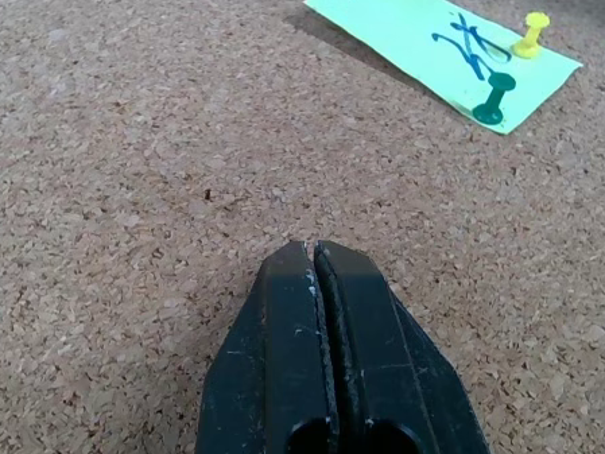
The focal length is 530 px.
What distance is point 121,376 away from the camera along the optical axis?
0.295 ft

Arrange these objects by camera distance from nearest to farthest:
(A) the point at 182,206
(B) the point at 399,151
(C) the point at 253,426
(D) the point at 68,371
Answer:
(C) the point at 253,426
(D) the point at 68,371
(A) the point at 182,206
(B) the point at 399,151

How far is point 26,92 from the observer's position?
13.0 centimetres

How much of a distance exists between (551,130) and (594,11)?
7.9 cm

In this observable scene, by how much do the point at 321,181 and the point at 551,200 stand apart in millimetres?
56

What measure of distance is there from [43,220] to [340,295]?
6.7 centimetres

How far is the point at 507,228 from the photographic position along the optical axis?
12.4 cm

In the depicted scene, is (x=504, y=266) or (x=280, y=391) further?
(x=504, y=266)

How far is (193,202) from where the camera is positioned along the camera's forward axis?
11.6 centimetres

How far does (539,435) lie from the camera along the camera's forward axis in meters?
0.10

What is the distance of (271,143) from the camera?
0.13 metres

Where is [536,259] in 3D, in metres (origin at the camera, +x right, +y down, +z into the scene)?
(0.051, 0.007, 0.119)

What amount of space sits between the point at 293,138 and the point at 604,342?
0.08 m

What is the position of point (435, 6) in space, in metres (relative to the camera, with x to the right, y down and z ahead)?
(0.045, -0.075, 0.181)

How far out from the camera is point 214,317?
9.9 centimetres

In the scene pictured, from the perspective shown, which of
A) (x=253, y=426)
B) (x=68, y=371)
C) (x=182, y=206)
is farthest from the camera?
(x=182, y=206)

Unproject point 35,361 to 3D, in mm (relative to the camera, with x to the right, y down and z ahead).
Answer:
(-46, 24, 89)

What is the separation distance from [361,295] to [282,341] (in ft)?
0.05

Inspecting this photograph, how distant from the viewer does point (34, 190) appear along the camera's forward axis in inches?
4.40

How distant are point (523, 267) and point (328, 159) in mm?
50

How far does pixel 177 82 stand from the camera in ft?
0.46

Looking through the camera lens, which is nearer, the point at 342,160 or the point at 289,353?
the point at 289,353
